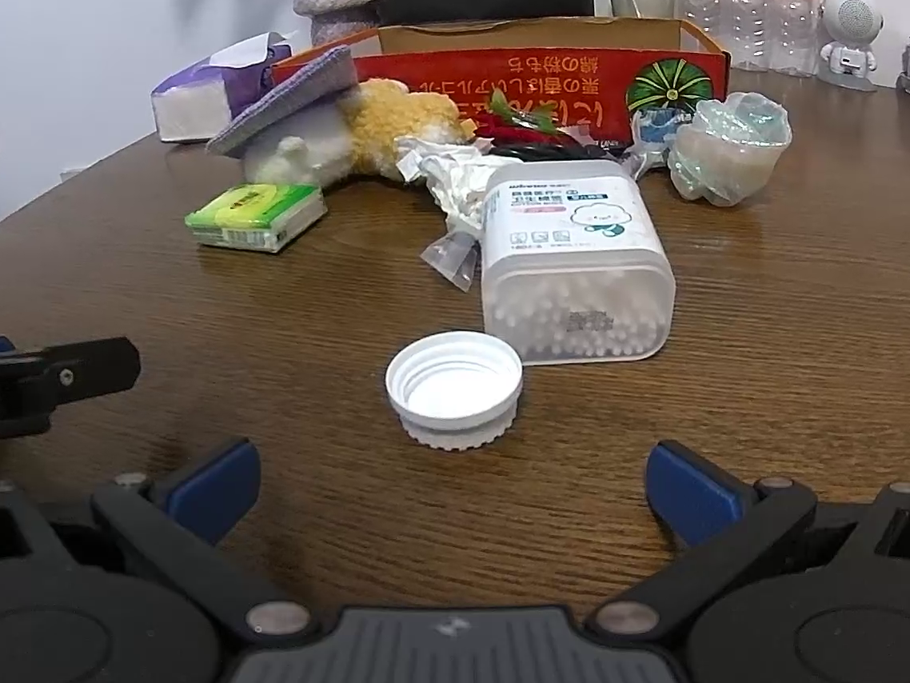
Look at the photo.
Question: Does the purple tissue pack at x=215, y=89 appear somewhere other than left of the photo's centre?
Answer: No

Question: Going left to right through the image, is the purple tissue pack the first of the purple tissue pack and the white cap at x=451, y=385 you would count?
Answer: Yes

Question: Plotting raw top-origin pixel (x, y) centers on a standard y-up chart, which point sits nearer the chart's top, the white cap at x=451, y=385 or the purple tissue pack?
Answer: The white cap

Question: After exchanging the positions of the purple tissue pack and the white cap at x=451, y=385, would the camera see the white cap at x=451, y=385 as the nearer of the two?
Answer: No

Question: In a depth map from this camera where larger values mean farther, would the purple tissue pack have a larger value than the white cap at x=451, y=385?
Answer: Yes

Question: Pulling a blind down over this picture from the top, which disappears first: the purple tissue pack or the white cap at x=451, y=385?
Answer: The purple tissue pack

